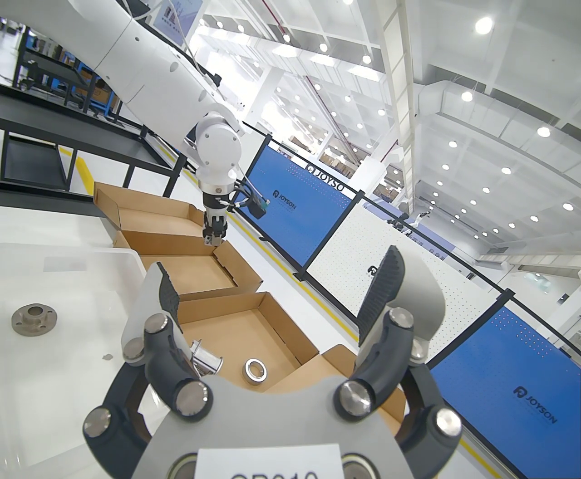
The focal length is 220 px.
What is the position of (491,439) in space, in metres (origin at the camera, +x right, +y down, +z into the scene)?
(0.692, 0.661, 0.627)

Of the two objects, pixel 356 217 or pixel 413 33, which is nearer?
pixel 356 217

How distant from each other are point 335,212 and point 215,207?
689mm

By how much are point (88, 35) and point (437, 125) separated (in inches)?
184.61

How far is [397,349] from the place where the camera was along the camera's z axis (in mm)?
69

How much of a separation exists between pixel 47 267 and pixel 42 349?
13.0 cm

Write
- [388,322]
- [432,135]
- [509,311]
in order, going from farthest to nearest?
[432,135]
[509,311]
[388,322]

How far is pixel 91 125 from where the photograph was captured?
0.741 meters

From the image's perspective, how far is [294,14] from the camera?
321.1 cm

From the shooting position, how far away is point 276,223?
1.183 metres

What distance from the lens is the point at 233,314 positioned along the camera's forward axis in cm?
54.5

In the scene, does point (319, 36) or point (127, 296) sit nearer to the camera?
point (127, 296)

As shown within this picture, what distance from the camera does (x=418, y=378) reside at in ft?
0.237

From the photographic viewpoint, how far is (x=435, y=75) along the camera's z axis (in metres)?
2.974

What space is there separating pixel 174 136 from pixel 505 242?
23.483ft

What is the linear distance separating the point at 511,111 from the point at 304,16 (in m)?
3.220

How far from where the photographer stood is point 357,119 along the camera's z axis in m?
4.872

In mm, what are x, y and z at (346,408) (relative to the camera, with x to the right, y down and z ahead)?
(16, 43, 54)

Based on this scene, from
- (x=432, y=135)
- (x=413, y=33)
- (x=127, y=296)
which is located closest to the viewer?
(x=127, y=296)

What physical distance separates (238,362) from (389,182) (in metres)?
6.122

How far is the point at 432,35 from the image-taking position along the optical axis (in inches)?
89.26

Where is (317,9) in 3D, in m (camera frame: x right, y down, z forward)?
(0.509, -3.267, 2.875)

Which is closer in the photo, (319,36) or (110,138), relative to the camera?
(110,138)
